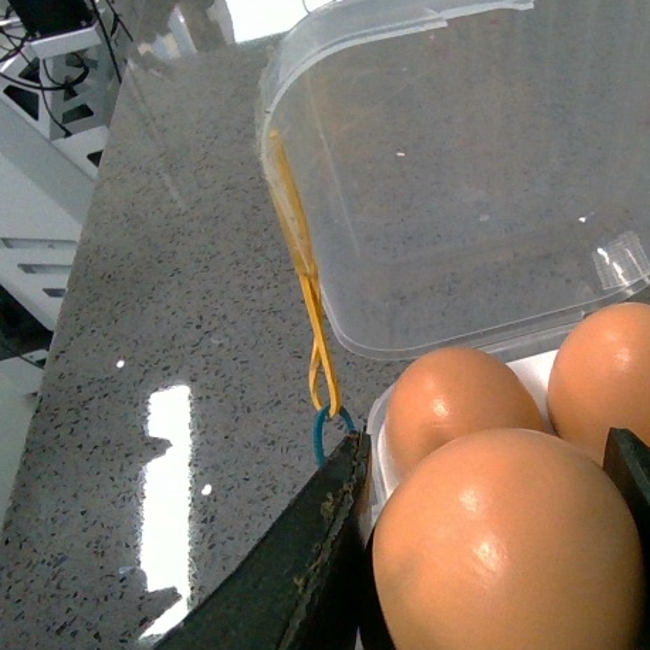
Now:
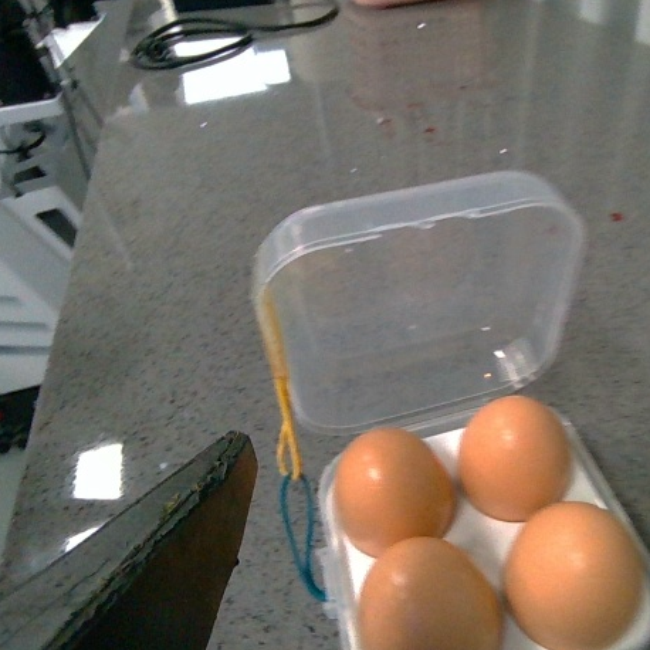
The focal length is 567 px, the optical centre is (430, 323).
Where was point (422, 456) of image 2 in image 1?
[502, 383]
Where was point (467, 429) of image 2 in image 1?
[563, 349]
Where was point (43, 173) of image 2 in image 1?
[90, 112]
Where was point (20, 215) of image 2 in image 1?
[71, 156]
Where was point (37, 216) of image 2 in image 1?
[88, 157]
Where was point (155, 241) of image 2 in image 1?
[184, 155]
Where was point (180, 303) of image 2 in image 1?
[210, 218]
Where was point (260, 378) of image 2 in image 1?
[299, 298]
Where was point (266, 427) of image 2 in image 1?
[304, 355]
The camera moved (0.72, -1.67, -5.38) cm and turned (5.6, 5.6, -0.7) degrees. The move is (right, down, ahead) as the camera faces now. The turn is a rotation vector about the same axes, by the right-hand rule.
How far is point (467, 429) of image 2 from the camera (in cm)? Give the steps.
In image 1: (563, 349)
Lens distortion: small
Corrected for the turn = (563, 349) rotated by (-5.6, -5.6, 0.7) degrees = (506, 405)
Disparity in x = 506 - 467 = 39 px
Pixels from centre = 506 - 430 = 76 px
Depth = (focal length · move right - pixels from centre · move ahead) / disparity = (567 · 0.72 - 76 · (-5.38)) / 39 = (408.24 - (-408.88)) / 39 = 817.12 / 39 = 21.0 cm
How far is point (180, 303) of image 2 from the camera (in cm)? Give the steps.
In image 1: (210, 218)
Lens distortion: small
Corrected for the turn = (210, 218) rotated by (-5.6, -5.6, 0.7) degrees = (148, 268)
Disparity in y = 268 - 303 = -35 px
Pixels from centre = 268 - 323 = -55 px
Depth = (focal length · move down - pixels from centre · move ahead) / disparity = (567 · (-1.67) - (-55) · (-5.38)) / (-35) = (-946.89 - 295.9) / (-35) = -1242.79 / (-35) = 35.5 cm
